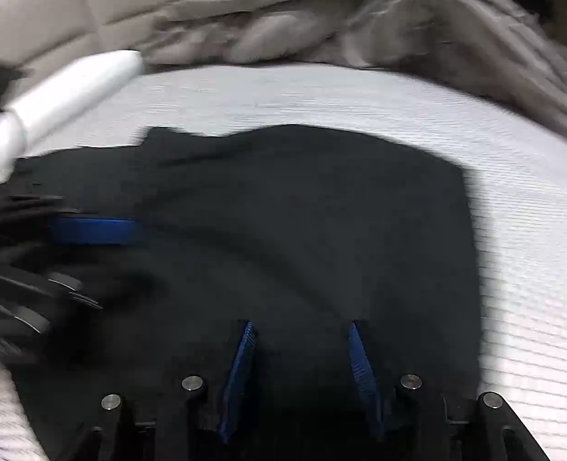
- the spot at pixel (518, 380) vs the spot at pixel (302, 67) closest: The spot at pixel (518, 380)
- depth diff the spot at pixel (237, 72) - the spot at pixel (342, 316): 37 cm
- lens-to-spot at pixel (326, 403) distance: 9 cm
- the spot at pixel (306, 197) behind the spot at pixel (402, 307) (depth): 5 cm
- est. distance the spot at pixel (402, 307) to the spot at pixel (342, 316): 3 cm
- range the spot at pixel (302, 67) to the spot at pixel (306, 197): 43 cm
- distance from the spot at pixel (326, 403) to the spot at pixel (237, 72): 56 cm
